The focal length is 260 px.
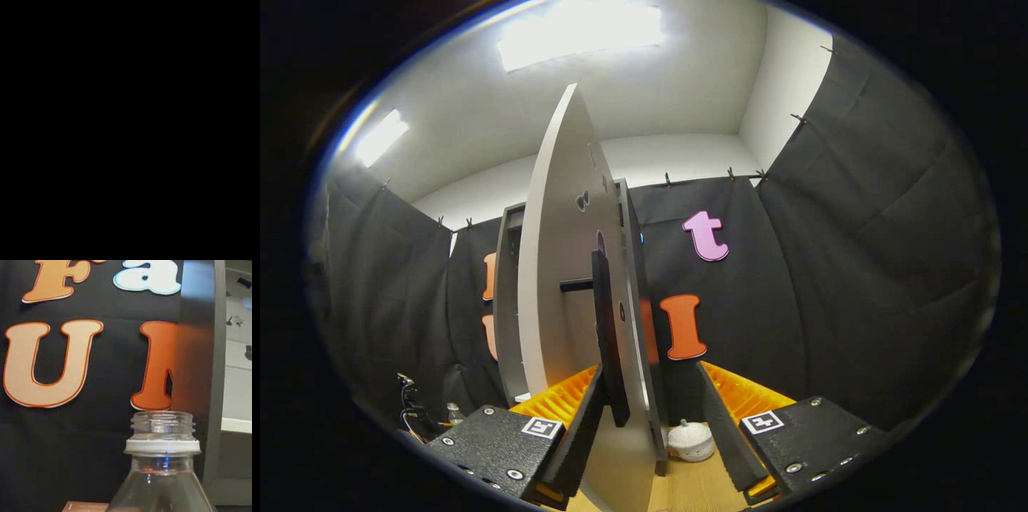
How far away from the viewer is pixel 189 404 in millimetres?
383

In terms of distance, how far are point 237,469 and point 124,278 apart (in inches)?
28.85

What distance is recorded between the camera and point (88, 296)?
0.79 m

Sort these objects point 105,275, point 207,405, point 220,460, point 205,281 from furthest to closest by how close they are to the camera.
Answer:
point 105,275
point 220,460
point 205,281
point 207,405

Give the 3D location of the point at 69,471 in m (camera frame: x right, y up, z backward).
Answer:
(-0.168, -0.266, -0.685)

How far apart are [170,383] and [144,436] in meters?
0.60

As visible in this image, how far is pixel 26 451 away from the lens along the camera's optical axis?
69.6 centimetres

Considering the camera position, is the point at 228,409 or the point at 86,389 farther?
the point at 86,389

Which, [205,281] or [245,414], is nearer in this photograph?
[205,281]

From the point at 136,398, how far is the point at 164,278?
47.8 cm

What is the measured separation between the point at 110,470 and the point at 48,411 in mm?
261

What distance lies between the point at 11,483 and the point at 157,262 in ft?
3.10

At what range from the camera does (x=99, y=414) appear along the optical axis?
707 millimetres

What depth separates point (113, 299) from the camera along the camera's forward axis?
77.8 cm

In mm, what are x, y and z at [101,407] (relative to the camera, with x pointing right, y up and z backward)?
(-68, -65, -710)

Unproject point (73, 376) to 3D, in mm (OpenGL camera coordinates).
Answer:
(-147, 37, -727)

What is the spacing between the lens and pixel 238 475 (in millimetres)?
496

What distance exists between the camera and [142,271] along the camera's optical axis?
0.81m

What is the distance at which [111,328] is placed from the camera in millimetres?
753

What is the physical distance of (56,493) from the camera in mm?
678

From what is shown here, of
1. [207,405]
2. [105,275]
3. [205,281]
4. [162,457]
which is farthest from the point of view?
[105,275]

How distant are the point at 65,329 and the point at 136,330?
212mm

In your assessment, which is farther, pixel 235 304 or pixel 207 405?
pixel 235 304
